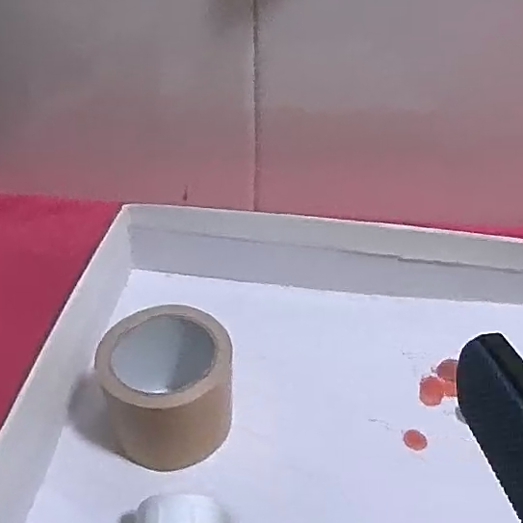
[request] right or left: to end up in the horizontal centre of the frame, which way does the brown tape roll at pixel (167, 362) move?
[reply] right
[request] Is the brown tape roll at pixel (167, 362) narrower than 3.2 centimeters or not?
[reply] no
